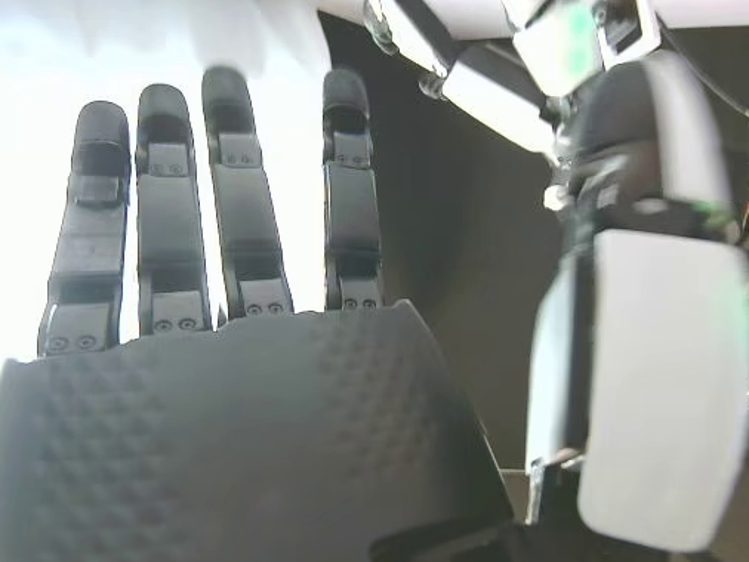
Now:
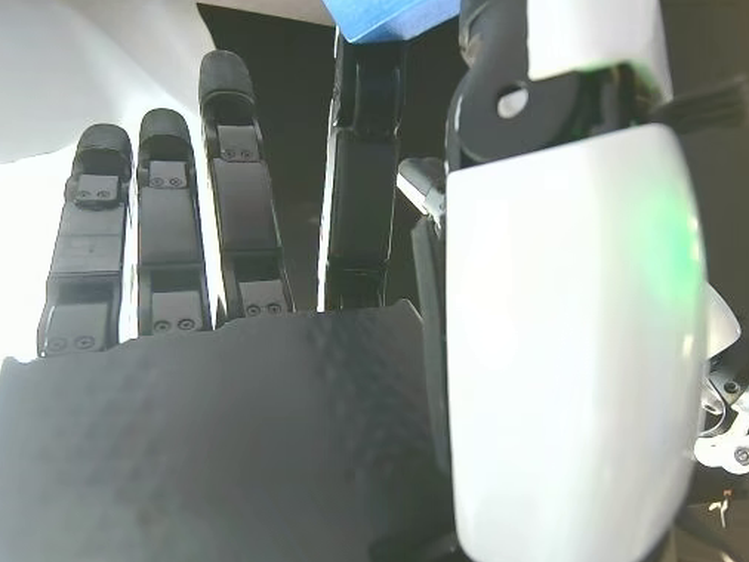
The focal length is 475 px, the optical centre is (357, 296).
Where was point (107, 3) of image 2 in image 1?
[271, 3]
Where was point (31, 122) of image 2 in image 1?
[229, 64]
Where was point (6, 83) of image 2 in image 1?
[221, 40]
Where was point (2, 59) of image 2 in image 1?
[221, 26]
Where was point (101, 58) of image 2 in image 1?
[265, 35]
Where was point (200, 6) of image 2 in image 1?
[320, 13]
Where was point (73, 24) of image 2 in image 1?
[254, 13]
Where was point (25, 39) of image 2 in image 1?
[232, 17]
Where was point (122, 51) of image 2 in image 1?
[276, 33]
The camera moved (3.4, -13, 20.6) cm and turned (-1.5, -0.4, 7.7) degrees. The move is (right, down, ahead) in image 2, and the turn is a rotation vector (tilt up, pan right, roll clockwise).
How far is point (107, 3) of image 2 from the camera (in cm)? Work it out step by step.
In image 1: (271, 3)
Lens distortion: too large to triangulate
Depth by eye ≈ 31.7 cm
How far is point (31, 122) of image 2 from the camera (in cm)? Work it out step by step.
In image 1: (229, 64)
Lens distortion: too large to triangulate
Depth by eye ≈ 27.6 cm
